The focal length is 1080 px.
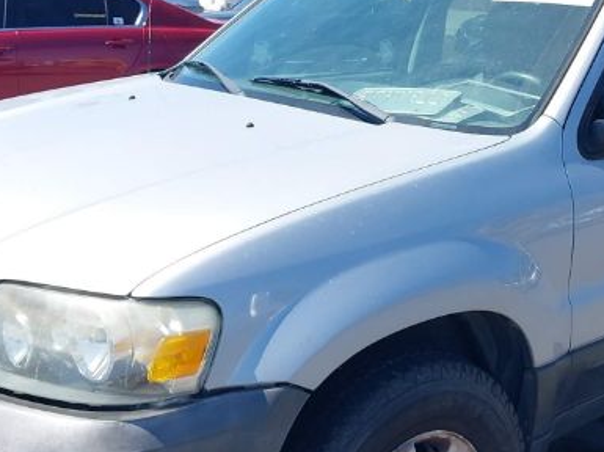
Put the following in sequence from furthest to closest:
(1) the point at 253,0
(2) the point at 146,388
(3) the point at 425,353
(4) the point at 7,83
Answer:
(4) the point at 7,83 > (1) the point at 253,0 > (3) the point at 425,353 > (2) the point at 146,388

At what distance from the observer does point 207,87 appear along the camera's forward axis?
367cm

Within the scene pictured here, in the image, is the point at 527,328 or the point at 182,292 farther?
the point at 527,328

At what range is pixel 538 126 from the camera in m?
2.92

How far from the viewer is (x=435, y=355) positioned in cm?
265

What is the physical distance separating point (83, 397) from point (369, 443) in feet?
2.10

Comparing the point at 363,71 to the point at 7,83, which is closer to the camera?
the point at 363,71

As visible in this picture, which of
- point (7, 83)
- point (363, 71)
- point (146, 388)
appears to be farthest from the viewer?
point (7, 83)

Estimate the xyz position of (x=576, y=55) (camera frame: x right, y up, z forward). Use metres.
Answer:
(0.79, 0.49, 3.06)

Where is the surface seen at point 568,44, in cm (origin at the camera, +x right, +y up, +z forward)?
(78, 53, 311)

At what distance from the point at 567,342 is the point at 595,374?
0.24 meters

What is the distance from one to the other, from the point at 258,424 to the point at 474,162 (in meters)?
0.92

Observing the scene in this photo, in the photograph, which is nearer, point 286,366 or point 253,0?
point 286,366

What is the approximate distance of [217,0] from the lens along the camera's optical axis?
3022 cm

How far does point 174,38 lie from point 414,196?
7.83 m

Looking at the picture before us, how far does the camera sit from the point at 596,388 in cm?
320

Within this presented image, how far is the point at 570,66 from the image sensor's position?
3.04 metres

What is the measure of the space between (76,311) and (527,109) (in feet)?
4.64

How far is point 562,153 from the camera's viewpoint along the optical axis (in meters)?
2.91

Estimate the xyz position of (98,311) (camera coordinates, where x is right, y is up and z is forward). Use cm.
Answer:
(-41, -17, 224)

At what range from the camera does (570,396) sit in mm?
3094

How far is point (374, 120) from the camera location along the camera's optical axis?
3.04 meters

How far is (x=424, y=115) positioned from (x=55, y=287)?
124 cm
